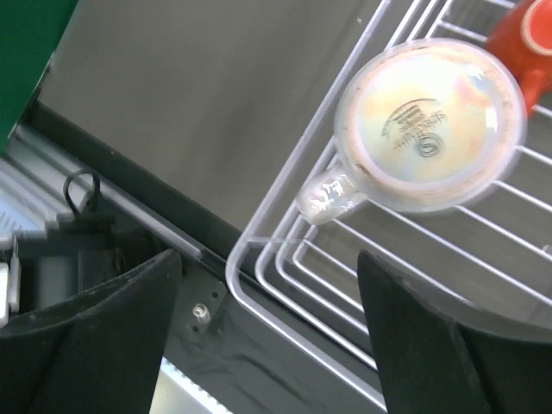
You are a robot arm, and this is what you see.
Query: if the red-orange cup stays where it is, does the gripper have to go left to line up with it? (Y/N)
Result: N
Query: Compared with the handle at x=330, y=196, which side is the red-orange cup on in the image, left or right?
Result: right
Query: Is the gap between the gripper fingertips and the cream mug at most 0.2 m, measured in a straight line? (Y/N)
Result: Y
